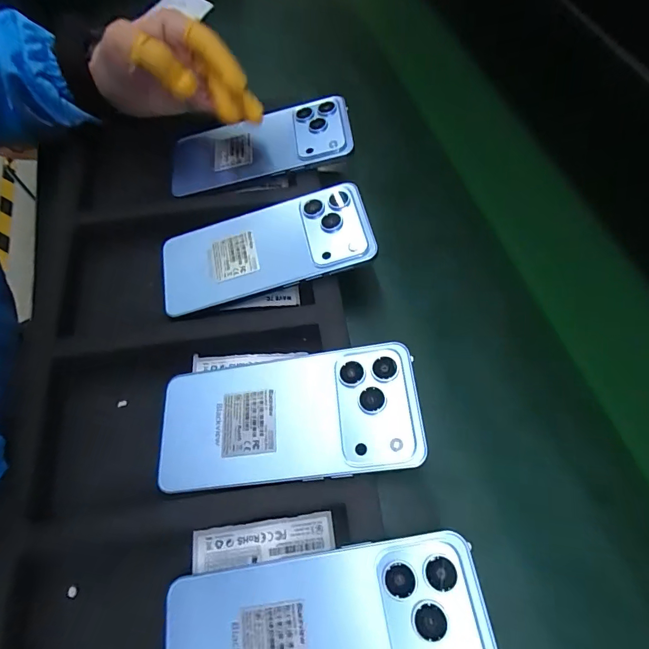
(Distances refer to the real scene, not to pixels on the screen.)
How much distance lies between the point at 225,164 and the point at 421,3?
501 mm

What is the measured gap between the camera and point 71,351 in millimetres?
279

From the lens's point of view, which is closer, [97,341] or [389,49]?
[97,341]

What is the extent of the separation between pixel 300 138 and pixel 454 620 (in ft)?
1.148

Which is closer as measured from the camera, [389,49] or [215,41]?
[215,41]

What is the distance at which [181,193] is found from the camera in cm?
35.4

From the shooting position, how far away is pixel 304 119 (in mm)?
358

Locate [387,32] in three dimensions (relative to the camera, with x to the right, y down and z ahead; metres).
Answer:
(0.110, -0.507, 0.706)

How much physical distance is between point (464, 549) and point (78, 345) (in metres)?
0.270

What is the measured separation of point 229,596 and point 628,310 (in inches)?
15.00

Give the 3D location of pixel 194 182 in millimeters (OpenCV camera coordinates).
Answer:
(-113, -123, 352)

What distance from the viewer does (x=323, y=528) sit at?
0.245 m

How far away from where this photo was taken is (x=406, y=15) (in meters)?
0.657

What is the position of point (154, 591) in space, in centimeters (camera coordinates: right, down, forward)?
(-9.8, 15.4, 23.5)

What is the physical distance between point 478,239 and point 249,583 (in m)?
0.311

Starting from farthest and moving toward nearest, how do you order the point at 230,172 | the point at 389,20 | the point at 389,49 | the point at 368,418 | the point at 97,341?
the point at 389,49 → the point at 389,20 → the point at 230,172 → the point at 97,341 → the point at 368,418

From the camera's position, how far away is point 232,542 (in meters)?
0.240

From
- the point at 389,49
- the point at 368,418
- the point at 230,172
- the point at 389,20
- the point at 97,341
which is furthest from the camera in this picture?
the point at 389,49

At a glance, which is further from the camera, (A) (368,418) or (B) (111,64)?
(B) (111,64)

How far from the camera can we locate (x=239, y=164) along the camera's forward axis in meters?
0.352

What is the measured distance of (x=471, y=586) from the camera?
0.196 metres

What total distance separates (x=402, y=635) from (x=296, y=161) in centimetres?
32.4

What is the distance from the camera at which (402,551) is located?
208 millimetres
